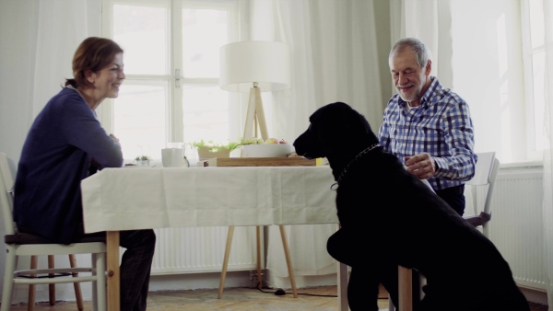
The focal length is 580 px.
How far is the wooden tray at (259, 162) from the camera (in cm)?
198.5
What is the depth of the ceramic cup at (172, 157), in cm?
202.0
